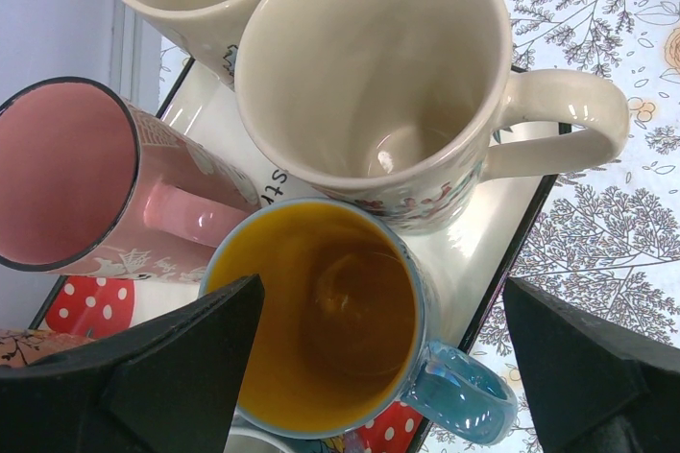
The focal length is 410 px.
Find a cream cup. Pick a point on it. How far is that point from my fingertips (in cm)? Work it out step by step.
Where the fingertips would meet: pixel (381, 287), depth: about 14.9 cm
Cream cup: pixel (380, 86), depth: about 21.6 cm
Ahead = object depth - fingertip depth = 21.6 - 14.9 = 6.7 cm
Right of the fingertips: about -0.1 cm
Down from the fingertips: about -9.6 cm
Distance = sqrt(ahead^2 + right^2 + down^2) = sqrt(6.7^2 + (-0.1)^2 + (-9.6)^2) = 11.7 cm
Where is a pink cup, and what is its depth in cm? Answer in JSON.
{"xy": [55, 173], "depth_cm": 20.0}
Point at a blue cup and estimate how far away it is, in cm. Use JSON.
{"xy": [314, 317], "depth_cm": 24.7}
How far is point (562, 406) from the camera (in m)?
0.100
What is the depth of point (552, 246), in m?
0.247
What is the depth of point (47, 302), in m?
0.283
